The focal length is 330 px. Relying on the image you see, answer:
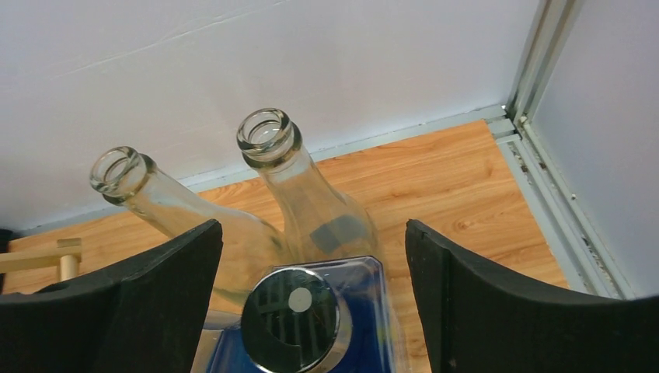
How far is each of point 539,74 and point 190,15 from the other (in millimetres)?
423

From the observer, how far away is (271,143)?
6.22 inches

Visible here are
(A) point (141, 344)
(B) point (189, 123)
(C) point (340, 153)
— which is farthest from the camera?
(C) point (340, 153)

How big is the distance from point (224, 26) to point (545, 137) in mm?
442

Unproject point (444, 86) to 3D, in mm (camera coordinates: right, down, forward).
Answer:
(165, -136, 464)

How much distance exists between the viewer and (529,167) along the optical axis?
1.485 feet

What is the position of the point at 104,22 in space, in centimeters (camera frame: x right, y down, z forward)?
(-21.8, -15.9, 32.6)

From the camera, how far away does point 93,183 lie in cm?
17.5

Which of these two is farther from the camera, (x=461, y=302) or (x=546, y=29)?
(x=546, y=29)

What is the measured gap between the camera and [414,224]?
0.136m

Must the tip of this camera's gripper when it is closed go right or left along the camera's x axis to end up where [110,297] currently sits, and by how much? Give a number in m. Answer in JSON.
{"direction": "left", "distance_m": 0.042}

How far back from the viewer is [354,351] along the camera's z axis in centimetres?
12.7

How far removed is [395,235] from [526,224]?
6.17 inches

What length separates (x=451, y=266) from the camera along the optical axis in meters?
0.094

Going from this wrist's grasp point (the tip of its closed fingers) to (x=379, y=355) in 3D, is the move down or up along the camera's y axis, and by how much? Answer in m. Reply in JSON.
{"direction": "down", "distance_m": 0.046}

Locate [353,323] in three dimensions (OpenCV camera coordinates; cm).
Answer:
(1.1, 5.5, 13.2)

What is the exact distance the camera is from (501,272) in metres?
0.088

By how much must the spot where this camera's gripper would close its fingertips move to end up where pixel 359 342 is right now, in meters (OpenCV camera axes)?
(0.019, 0.042, -0.020)

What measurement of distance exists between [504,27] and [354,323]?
41.2 centimetres

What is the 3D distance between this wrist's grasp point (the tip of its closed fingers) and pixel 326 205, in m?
0.071

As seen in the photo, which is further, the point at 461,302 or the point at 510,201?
the point at 510,201

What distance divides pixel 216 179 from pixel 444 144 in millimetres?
363

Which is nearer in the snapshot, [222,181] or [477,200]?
[477,200]

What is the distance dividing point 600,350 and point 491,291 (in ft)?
0.083

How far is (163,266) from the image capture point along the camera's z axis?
0.315 ft

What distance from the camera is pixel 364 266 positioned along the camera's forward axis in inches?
5.74

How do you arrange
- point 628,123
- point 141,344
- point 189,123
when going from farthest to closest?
point 189,123, point 628,123, point 141,344
